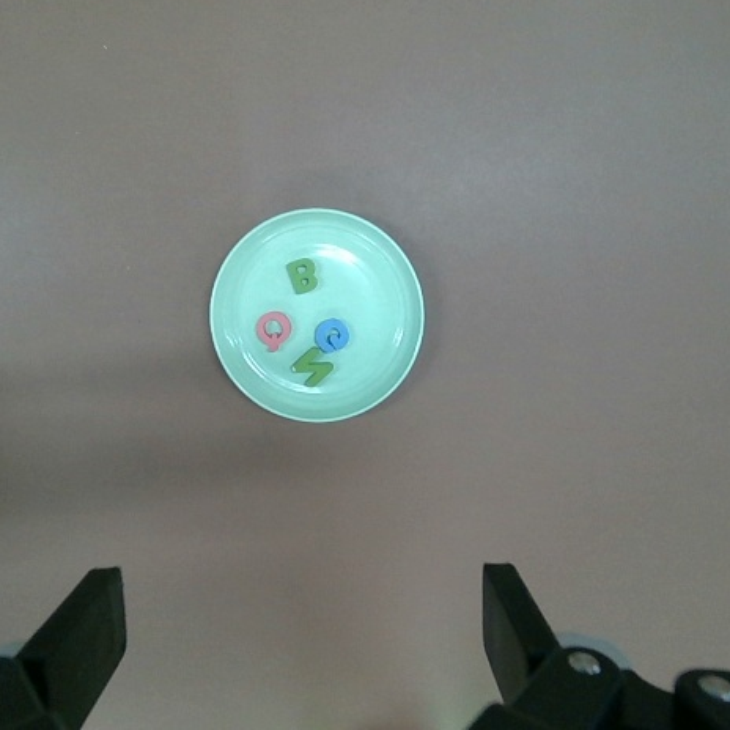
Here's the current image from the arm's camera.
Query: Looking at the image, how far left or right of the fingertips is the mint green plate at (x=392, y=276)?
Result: 6.1 centimetres to the right
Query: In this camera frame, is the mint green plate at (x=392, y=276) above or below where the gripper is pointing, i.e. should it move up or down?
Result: up
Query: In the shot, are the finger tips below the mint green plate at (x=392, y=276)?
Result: yes
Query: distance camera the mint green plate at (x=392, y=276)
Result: 57.2 centimetres
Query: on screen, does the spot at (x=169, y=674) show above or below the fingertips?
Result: below
